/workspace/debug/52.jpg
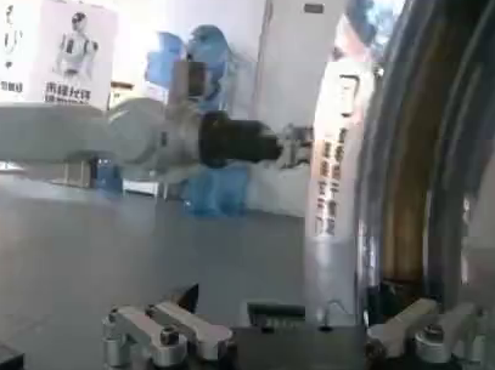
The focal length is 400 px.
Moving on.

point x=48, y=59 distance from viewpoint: 198 centimeters.
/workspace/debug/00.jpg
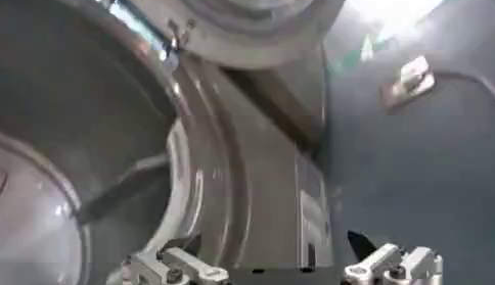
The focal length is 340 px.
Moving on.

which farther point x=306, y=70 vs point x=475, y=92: Point x=306, y=70.
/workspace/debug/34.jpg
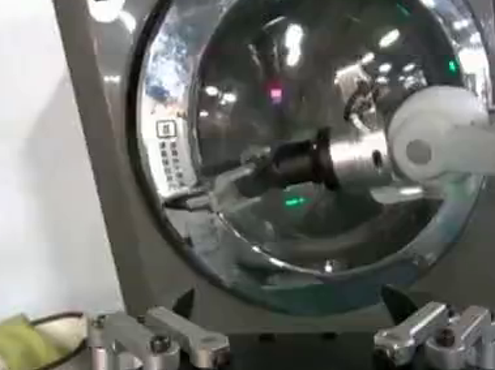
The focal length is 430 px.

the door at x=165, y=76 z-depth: 57 centimeters.
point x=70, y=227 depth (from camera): 128 centimeters.
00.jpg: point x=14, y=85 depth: 77 centimeters.
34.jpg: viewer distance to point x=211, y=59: 58 centimeters.
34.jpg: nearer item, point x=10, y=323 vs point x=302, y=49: Point x=302, y=49.
